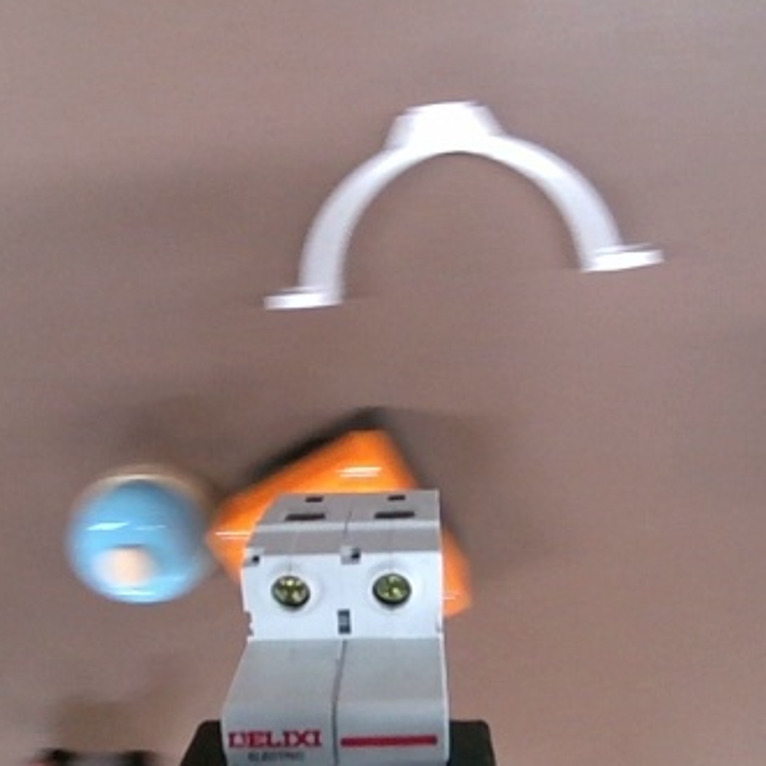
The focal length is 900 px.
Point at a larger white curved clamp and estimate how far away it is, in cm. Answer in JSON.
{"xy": [450, 126], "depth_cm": 35.0}
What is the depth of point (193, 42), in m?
0.353
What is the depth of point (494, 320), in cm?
39.0
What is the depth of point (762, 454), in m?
0.408
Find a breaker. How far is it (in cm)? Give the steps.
Pixel: (336, 704)
Endpoints: (223, 734), (447, 728)
Size in pixels = sqrt((447 - 223)^2 + (734 - 728)^2) = 224 px
Actual size ≈ 3.6 cm
Depth = focal length * actual size / size in pixels = 900 * 3.6 / 224 = 14.5 cm
